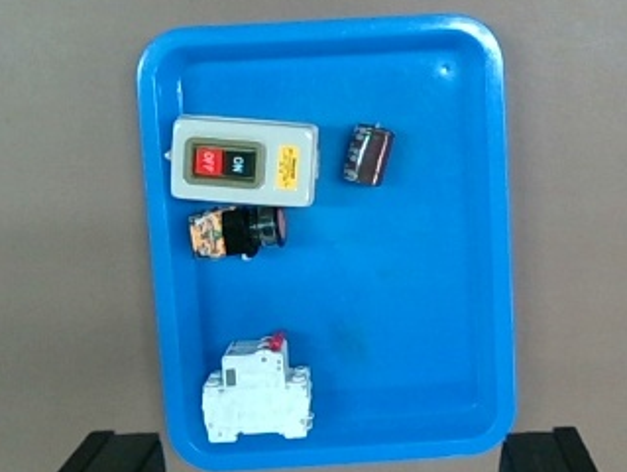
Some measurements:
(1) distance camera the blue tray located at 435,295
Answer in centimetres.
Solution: 59.3 centimetres.
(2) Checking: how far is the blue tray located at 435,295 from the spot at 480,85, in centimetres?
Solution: 16.6 centimetres.
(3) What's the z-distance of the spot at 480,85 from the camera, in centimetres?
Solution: 54.0 centimetres.
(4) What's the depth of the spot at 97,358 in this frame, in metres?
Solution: 0.619 metres.
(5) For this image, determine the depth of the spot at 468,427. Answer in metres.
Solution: 0.590 metres.
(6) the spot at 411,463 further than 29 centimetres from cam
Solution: Yes.
